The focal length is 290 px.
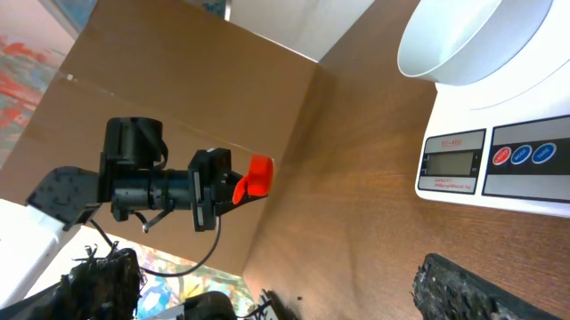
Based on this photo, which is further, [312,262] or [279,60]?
[279,60]

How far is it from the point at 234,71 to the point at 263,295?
0.740 m

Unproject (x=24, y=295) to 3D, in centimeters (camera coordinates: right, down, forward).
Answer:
(-31.1, 16.4, 34.6)

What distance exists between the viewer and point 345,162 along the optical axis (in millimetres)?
523

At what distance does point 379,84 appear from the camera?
1.670ft

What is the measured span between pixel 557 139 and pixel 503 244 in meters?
0.081

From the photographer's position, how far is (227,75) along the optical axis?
1.015 metres

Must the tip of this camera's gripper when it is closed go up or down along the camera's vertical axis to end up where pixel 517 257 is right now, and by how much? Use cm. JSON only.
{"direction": "down", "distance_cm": 3.3}

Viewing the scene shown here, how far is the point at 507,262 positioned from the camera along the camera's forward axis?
0.667 ft

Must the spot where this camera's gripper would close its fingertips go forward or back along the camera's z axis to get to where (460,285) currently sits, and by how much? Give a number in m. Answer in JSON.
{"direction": "back", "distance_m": 0.021}

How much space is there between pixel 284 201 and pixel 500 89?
0.616 metres

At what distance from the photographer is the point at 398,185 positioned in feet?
1.157

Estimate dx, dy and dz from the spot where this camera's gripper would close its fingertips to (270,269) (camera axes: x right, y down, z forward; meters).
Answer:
(-0.029, 0.229, 0.595)

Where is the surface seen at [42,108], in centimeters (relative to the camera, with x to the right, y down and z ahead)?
(-73.1, -15.5, 87.1)

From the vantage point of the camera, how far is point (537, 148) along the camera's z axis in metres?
0.193

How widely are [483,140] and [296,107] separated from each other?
2.806ft

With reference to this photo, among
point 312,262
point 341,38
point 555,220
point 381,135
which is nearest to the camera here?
point 555,220

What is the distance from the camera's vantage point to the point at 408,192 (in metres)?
0.330

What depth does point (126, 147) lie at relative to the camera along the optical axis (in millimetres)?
380

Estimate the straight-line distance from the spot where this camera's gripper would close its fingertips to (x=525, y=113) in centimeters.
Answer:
22.1

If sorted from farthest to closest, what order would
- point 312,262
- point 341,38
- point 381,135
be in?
1. point 341,38
2. point 312,262
3. point 381,135

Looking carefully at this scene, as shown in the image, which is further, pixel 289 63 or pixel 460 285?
pixel 289 63

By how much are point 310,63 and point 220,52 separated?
33.6 centimetres

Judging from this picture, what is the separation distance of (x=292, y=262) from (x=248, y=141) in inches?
20.71

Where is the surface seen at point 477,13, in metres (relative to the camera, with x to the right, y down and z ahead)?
(0.181, -0.136, 0.266)

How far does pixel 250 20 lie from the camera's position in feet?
3.272
